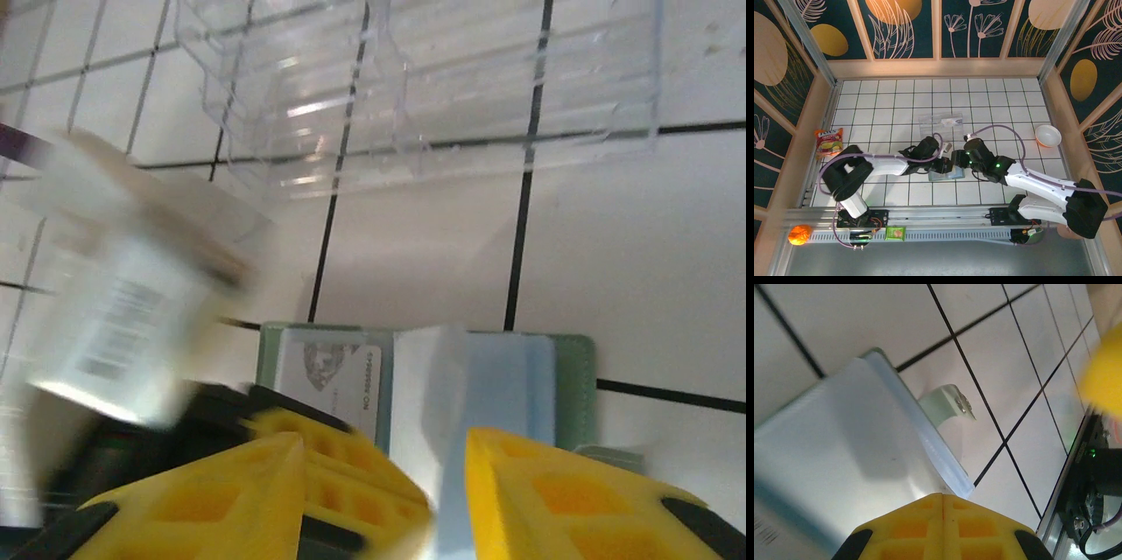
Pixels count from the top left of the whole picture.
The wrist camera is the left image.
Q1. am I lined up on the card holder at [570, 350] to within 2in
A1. no

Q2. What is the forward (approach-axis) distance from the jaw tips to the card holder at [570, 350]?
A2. Roughly 7.8cm.

